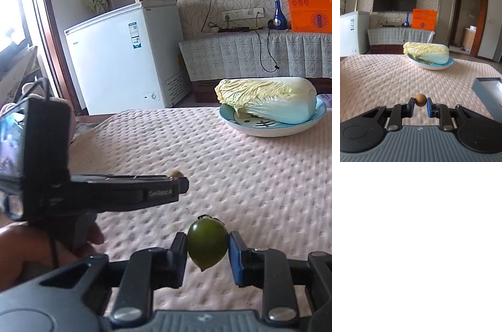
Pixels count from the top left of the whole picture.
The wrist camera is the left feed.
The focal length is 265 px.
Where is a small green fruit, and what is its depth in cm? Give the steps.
Location: (207, 249)
Edge pixels: (191, 224), (222, 258)
Apparent span = √((222 − 191)² + (258 − 224)²) = 46 px
Real span ≈ 2.5 cm
Depth = focal length × real span / apparent span = 265 × 2.5 / 46 = 14.4 cm
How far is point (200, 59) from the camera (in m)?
1.806
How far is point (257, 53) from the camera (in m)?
1.615
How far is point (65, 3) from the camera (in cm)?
178.9
